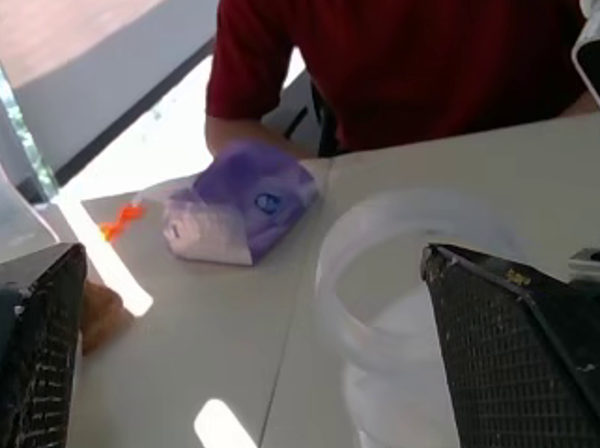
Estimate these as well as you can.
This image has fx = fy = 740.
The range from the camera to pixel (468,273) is 9.5 centimeters.
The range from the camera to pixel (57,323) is 8.2 centimeters.
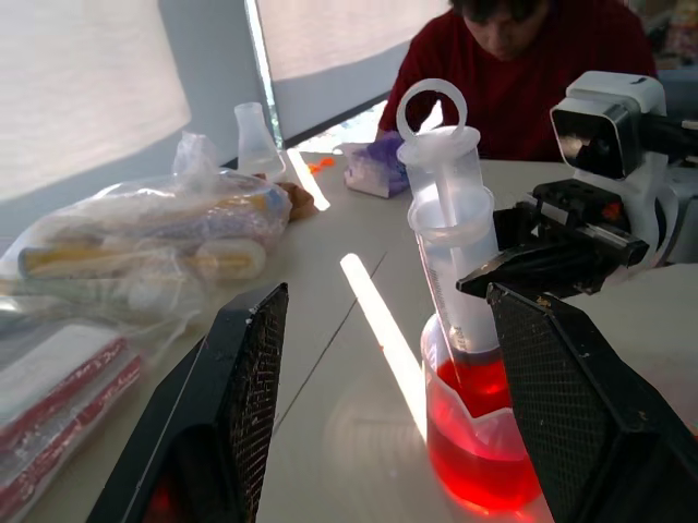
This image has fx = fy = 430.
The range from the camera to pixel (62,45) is 71.8 centimeters.
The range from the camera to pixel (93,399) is 34.8 centimeters.
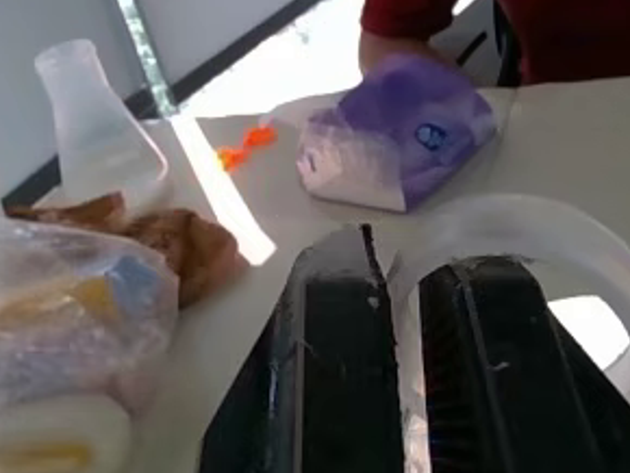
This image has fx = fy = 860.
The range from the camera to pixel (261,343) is 7.9 centimeters.
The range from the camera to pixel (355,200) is 60.3 centimeters.
